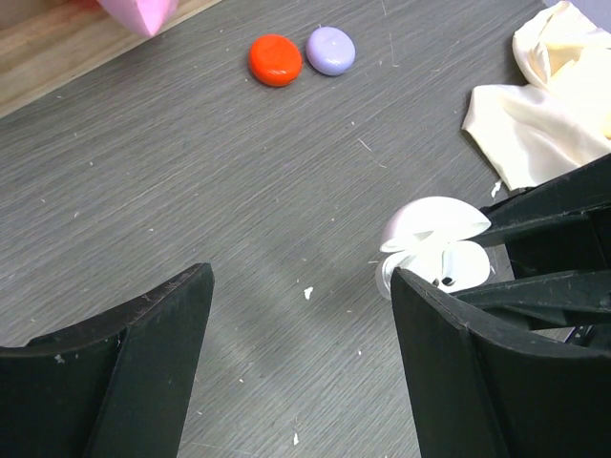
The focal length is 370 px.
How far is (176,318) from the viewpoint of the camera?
108 mm

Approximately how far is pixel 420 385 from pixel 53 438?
0.092 metres

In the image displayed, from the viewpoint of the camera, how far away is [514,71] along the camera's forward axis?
44.6 centimetres

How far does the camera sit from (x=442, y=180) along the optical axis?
0.370 metres

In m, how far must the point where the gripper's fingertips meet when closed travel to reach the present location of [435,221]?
0.058

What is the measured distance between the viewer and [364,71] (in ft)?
1.261

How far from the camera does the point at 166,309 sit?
0.329ft

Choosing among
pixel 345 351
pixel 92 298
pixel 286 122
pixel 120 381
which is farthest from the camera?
pixel 286 122

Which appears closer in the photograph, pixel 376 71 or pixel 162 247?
pixel 162 247

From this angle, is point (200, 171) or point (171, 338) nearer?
point (171, 338)

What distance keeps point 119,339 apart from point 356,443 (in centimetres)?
25.6

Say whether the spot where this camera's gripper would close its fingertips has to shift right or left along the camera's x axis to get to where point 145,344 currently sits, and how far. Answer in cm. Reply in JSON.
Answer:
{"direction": "left", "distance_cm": 3.6}

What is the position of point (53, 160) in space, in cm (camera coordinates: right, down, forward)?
(-19.0, -5.3, 28.0)

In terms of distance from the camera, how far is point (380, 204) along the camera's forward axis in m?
0.343

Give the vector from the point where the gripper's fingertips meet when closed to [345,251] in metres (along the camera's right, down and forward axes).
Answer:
(0.036, 0.001, 0.171)

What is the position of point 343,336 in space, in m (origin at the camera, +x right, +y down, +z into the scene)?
(0.030, 0.085, 0.299)

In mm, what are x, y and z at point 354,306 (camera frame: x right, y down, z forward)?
(40, 63, 309)

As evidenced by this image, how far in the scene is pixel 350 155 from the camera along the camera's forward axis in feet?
1.150

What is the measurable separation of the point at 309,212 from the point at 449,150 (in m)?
0.170

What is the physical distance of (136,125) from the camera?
0.999ft

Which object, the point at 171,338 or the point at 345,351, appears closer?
the point at 171,338

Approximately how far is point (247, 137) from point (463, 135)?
0.751 feet

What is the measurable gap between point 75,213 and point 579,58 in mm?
522

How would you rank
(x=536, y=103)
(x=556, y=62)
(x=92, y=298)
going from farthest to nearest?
1. (x=556, y=62)
2. (x=536, y=103)
3. (x=92, y=298)

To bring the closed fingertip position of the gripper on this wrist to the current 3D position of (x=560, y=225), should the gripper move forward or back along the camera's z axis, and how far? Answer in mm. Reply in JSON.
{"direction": "forward", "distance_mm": 28}

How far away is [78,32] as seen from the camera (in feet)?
0.894
